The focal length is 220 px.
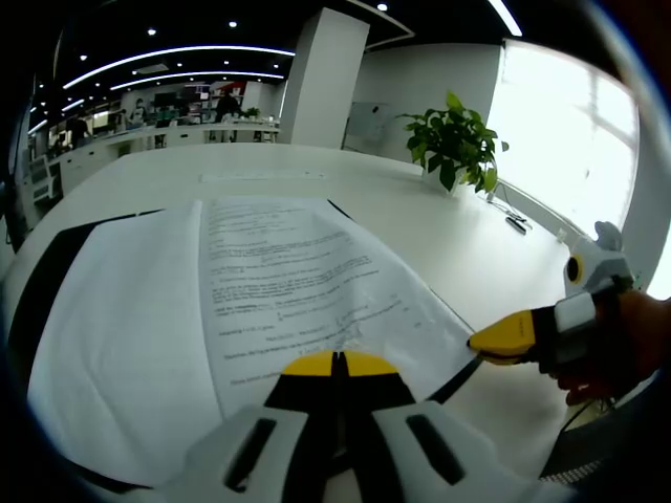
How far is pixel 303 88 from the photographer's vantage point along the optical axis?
2.096 m

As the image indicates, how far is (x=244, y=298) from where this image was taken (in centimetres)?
13.9

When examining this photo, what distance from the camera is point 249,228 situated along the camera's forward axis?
0.214 m

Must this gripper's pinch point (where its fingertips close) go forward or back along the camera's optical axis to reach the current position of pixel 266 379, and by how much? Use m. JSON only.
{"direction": "back", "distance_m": 0.020}

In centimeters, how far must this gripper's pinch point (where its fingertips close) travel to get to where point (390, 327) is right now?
4.2

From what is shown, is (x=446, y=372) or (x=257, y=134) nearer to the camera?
(x=446, y=372)

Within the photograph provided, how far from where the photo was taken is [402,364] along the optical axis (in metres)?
0.117

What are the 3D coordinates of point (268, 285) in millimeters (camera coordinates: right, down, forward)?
(-50, 25, 154)

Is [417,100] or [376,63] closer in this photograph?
[417,100]

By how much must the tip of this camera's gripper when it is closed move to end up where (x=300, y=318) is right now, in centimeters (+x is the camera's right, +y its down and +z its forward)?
(-2.8, -1.6, 2.0)

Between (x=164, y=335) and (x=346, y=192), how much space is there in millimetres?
386

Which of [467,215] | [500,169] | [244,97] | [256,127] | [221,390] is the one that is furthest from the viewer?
[244,97]

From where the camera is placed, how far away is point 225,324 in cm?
11.8

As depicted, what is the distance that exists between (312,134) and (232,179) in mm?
2560

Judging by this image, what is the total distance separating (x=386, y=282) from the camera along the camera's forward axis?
184 mm

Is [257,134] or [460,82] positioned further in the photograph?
[257,134]

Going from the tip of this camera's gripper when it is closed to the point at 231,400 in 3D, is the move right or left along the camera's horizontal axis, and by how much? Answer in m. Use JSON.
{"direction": "left", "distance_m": 0.056}

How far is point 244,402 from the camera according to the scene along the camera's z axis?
0.268 ft

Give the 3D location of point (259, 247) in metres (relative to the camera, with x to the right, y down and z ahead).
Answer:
(-0.070, -0.003, 0.190)

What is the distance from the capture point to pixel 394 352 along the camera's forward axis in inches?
4.88

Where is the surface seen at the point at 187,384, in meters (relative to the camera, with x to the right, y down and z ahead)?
(-0.078, 0.069, 0.079)

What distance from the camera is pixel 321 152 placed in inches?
33.89

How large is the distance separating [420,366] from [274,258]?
0.141m

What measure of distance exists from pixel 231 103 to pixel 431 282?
14.764 feet

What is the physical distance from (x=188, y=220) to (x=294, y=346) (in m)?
0.191

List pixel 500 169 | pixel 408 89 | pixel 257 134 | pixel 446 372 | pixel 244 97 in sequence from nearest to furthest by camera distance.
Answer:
pixel 446 372 < pixel 500 169 < pixel 408 89 < pixel 257 134 < pixel 244 97

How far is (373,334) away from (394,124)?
316.6 centimetres
